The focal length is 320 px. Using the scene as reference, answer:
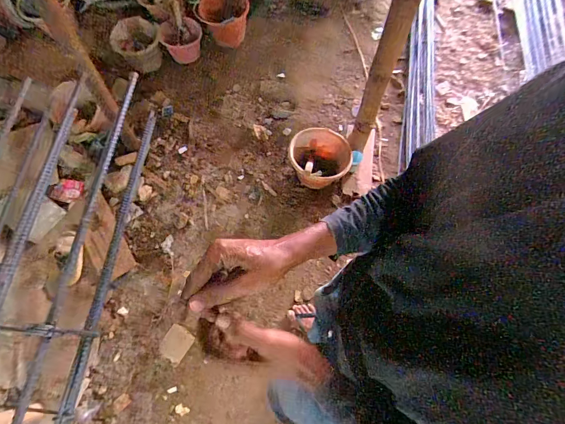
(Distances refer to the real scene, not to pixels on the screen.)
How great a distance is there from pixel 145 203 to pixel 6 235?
0.659 metres

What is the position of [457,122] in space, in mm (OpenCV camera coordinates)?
(930, -477, 1713)

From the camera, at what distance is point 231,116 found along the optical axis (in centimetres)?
163.7

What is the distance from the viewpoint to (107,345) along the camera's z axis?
1.329m

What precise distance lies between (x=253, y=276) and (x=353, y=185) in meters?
1.236

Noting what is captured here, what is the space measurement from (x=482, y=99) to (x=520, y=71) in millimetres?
300

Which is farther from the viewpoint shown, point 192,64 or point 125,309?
point 192,64

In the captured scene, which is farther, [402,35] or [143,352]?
[402,35]

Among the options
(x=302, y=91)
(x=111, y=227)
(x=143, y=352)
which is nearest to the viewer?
(x=143, y=352)

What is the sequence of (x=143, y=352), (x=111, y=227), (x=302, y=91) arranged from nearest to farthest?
(x=143, y=352)
(x=111, y=227)
(x=302, y=91)

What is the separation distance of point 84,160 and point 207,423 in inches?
55.50

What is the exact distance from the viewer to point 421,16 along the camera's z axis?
70.10 inches

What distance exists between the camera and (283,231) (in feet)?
4.988

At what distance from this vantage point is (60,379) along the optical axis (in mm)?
1357

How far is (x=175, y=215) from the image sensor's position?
4.916 ft

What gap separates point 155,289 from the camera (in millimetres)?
1402

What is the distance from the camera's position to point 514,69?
180.7 cm

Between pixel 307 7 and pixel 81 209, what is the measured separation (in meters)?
1.554

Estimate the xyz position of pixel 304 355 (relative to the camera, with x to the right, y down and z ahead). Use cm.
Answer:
(2.7, 17.4, 39.1)

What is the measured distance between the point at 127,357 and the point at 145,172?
2.777ft

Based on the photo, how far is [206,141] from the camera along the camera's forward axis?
5.367 feet

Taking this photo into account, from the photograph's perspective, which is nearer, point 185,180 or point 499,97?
point 185,180

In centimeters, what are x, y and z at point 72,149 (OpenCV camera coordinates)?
(-109.3, -32.5, 168.1)
